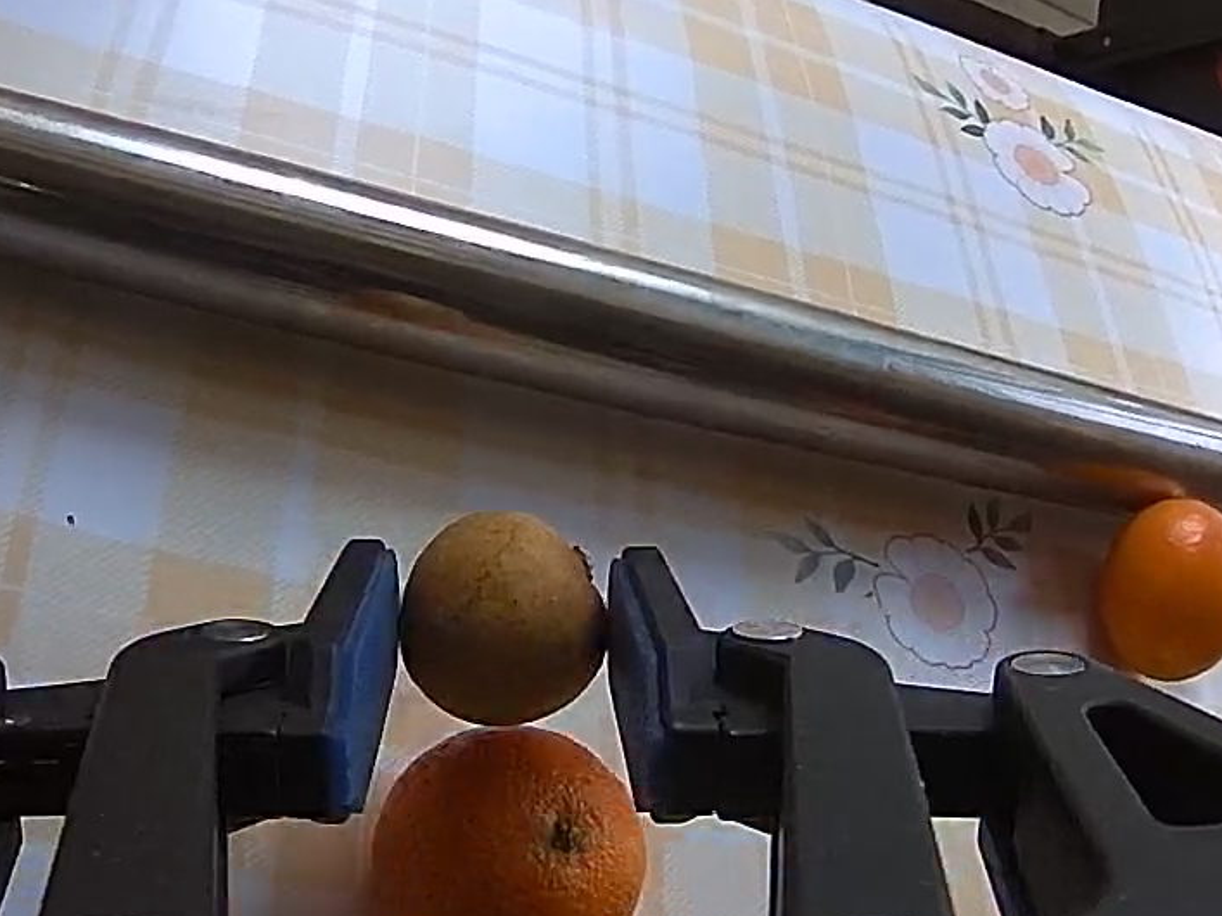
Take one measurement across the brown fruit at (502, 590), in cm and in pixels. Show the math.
Actual size: about 2.3 cm
Endpoints: (502, 512), (502, 726)
Size in the image = 726 - 512 = 214 px
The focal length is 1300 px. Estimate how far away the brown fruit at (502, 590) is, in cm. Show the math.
Distance from the camera = focal length * actual size / size in the image = 1300 * 2.3 / 214 = 14.0 cm
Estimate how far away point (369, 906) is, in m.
0.169
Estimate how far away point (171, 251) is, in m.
0.207
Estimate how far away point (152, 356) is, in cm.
21.2
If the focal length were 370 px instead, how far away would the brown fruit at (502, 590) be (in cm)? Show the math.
Distance from the camera = focal length * actual size / size in the image = 370 * 2.3 / 214 = 4.0 cm
